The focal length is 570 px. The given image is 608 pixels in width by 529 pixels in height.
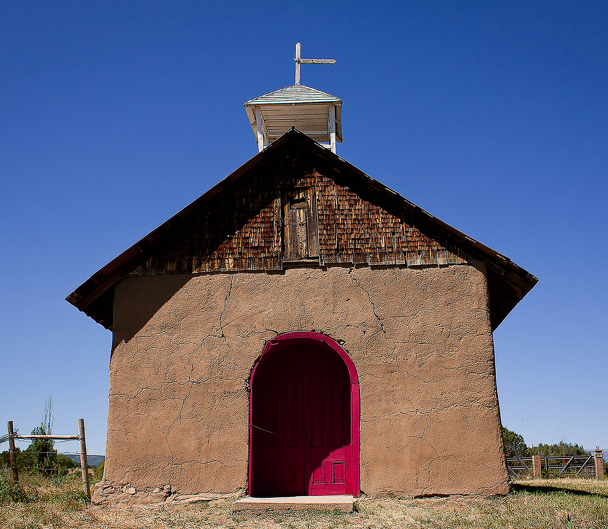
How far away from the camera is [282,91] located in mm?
14953

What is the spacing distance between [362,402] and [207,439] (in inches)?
105

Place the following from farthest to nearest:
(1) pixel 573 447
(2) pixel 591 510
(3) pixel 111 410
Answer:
1. (1) pixel 573 447
2. (3) pixel 111 410
3. (2) pixel 591 510

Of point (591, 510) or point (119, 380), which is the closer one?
point (591, 510)

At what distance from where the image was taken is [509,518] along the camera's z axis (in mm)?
7895

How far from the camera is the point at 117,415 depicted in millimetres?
9812

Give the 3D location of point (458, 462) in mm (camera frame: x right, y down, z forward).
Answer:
(2518, 3215, 9258)

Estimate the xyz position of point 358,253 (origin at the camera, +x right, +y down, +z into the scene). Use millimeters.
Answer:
(989, -193, 10375)

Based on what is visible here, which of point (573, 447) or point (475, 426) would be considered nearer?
point (475, 426)

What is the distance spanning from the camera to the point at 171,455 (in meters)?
9.55

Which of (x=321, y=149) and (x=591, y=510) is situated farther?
(x=321, y=149)

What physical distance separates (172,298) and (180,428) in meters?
2.29

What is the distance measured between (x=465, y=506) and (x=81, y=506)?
621 cm

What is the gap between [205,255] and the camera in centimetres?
1057

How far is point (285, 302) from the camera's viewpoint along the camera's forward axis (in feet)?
33.4

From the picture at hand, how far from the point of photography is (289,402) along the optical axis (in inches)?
415

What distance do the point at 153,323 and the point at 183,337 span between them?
63 centimetres

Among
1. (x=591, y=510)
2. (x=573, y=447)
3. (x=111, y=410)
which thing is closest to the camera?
(x=591, y=510)

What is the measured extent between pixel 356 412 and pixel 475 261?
134 inches

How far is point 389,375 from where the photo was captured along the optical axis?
970 cm

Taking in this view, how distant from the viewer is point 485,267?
10.2m

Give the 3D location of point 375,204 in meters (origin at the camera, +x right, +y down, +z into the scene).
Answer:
(1.33, -1.12, 10.69)

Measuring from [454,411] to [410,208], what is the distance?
143 inches
